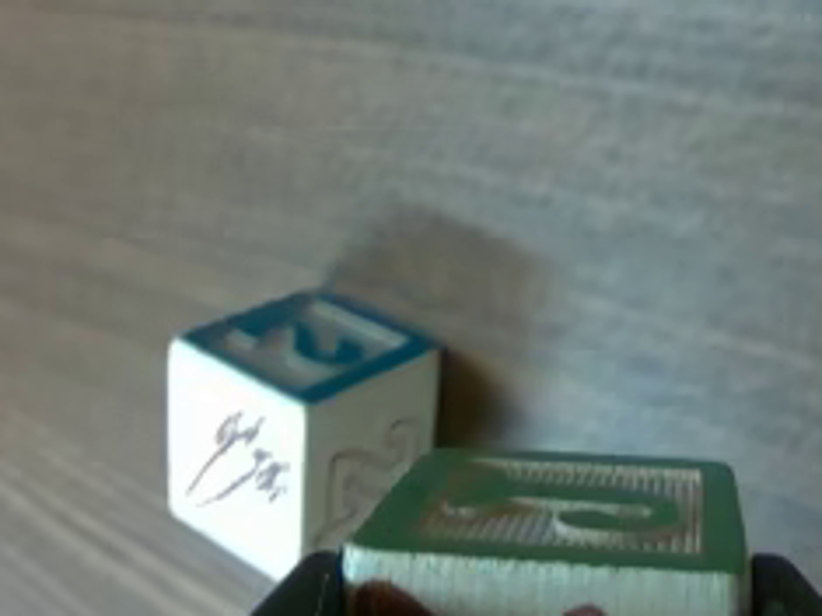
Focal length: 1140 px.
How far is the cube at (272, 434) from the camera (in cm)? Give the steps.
Actual size ~ 3.9 cm
Edges: (169, 434), (431, 434)
Size in the image = 431 - 169 = 262 px
Depth = focal length * actual size / size in the image = 1140 * 3.9 / 262 = 17.0 cm
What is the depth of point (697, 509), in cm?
9.3
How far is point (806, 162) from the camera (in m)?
0.13
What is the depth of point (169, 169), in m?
0.21
